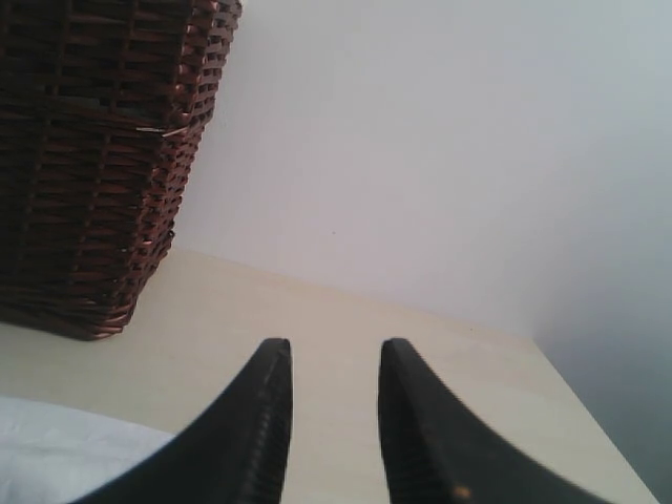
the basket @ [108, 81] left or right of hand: left
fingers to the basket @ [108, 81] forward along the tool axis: 29 centimetres
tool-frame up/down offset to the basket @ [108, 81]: up: 4 centimetres
